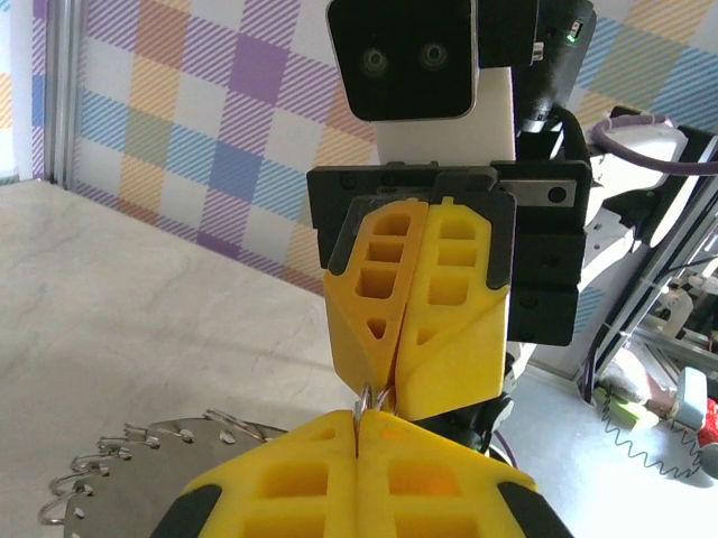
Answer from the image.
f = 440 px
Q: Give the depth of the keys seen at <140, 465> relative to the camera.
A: roughly 13.8 centimetres
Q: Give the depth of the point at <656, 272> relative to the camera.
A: roughly 65.5 centimetres
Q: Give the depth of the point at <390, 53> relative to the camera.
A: roughly 13.0 centimetres
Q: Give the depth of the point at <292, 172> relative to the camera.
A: roughly 76.2 centimetres
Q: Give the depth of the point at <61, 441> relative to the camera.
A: roughly 37.3 centimetres
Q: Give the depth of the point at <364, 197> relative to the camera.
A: roughly 14.6 centimetres
